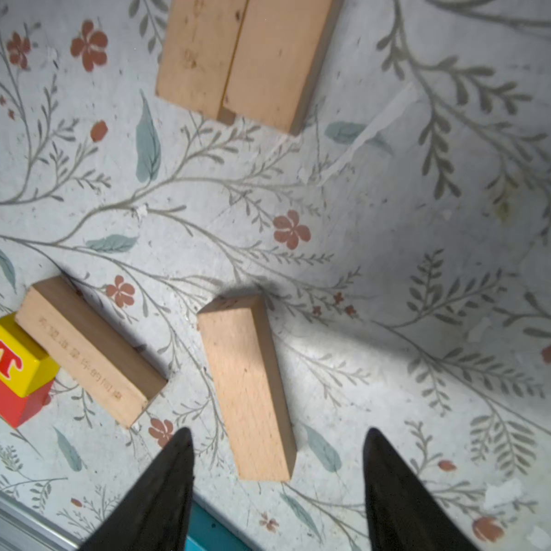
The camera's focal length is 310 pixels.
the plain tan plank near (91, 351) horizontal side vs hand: left
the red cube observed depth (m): 0.17
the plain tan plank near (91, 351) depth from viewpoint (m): 0.14
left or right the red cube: left
